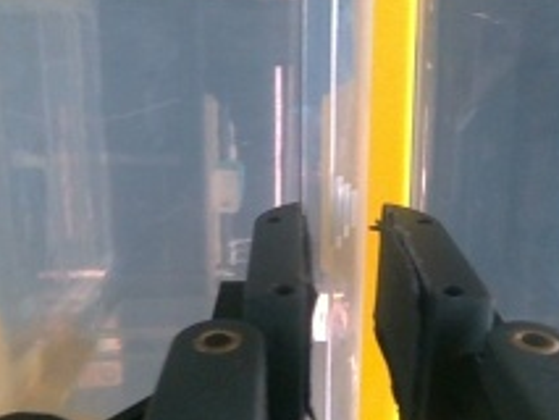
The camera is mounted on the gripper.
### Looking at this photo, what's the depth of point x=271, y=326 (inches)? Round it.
Roughly 3 inches from the viewpoint.

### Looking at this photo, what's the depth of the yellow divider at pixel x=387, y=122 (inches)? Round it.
Roughly 4 inches from the viewpoint.

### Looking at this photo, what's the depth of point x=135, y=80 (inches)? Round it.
Roughly 7 inches from the viewpoint.

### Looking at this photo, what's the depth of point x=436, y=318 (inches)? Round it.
Roughly 3 inches from the viewpoint.

